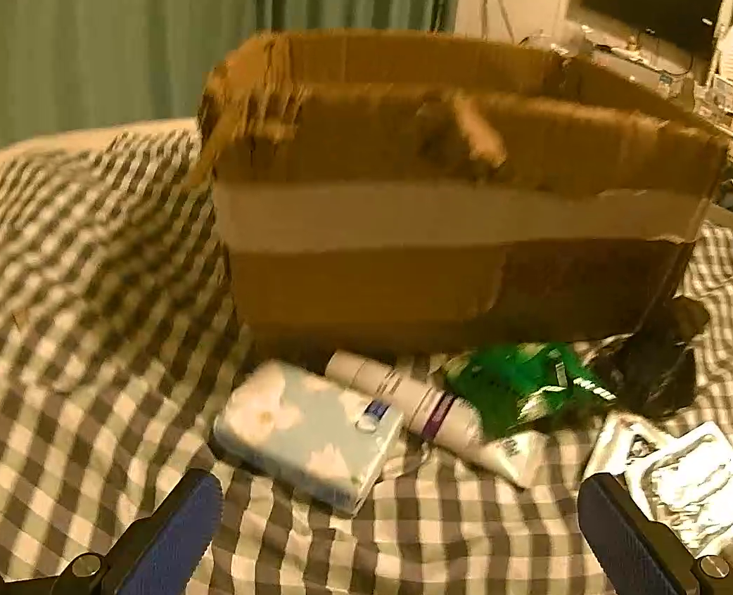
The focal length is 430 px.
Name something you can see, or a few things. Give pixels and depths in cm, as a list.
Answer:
- brown cardboard box [451, 207]: 16.4 cm
- green packet [521, 387]: 18.8 cm
- light blue tissue pack [307, 425]: 17.5 cm
- silver foil blister pack [693, 485]: 16.0 cm
- checked cloth [64, 306]: 18.9 cm
- white tube [416, 411]: 19.5 cm

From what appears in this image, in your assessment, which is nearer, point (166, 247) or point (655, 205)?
point (655, 205)

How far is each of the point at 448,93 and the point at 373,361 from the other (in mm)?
146

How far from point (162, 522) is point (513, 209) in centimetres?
16.2

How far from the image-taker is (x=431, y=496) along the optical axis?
0.547 feet

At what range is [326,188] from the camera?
0.504 feet

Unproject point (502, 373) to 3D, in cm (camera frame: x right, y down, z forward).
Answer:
(6.6, 3.6, 20.0)

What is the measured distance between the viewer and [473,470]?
0.179 metres

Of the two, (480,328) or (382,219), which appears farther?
(480,328)

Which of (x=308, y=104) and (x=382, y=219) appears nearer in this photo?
(x=308, y=104)

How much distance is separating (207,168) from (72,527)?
13.7 centimetres

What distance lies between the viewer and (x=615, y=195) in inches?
6.56

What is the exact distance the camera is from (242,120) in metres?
0.130

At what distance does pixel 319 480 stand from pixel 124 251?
0.205 metres

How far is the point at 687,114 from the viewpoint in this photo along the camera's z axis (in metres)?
0.194

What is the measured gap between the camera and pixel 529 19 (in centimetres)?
157.5

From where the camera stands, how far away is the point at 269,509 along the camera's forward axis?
0.150 metres

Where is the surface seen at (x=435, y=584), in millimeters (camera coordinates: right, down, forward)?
(25, 108, 136)
